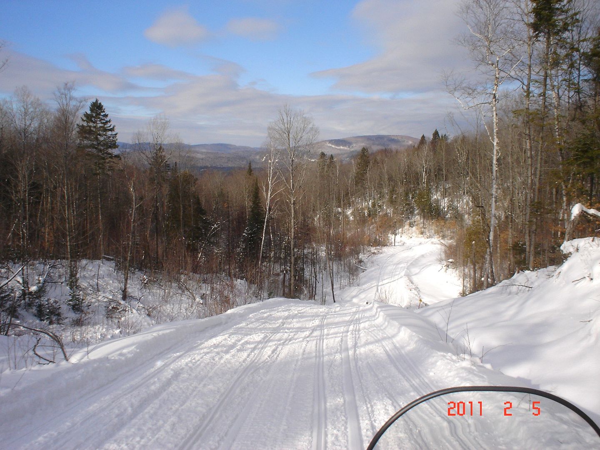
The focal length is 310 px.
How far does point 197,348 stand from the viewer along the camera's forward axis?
5293mm

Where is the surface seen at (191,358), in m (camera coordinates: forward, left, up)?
(4.85, 1.71, -2.11)

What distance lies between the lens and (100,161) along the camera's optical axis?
28.0 meters

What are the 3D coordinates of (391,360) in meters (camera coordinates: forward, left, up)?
(5.06, -1.51, -2.23)

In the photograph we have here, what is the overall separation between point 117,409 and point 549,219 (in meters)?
16.1

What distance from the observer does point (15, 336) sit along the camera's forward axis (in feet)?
20.6

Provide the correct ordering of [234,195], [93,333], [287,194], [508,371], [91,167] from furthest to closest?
[234,195] > [287,194] > [91,167] > [93,333] > [508,371]

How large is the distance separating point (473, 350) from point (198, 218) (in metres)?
29.6

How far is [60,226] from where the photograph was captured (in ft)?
55.4

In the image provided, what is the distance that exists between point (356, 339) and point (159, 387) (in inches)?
149

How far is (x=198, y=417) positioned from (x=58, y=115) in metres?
19.2

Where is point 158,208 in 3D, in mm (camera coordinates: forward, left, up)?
(25594, 11741, 1405)

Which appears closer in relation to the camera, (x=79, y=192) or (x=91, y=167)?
(x=79, y=192)

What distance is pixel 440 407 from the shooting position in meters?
3.50

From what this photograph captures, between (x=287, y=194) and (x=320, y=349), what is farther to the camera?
(x=287, y=194)

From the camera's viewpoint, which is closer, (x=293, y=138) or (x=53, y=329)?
(x=53, y=329)

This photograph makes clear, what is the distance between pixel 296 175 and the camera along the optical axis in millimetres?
23562

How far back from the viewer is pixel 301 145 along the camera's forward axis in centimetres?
2270

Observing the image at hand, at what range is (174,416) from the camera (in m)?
3.32

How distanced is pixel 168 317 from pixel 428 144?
6390 cm

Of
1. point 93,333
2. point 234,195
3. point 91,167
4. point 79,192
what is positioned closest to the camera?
point 93,333

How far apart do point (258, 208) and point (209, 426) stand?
103 feet

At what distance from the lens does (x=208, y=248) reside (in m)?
30.1
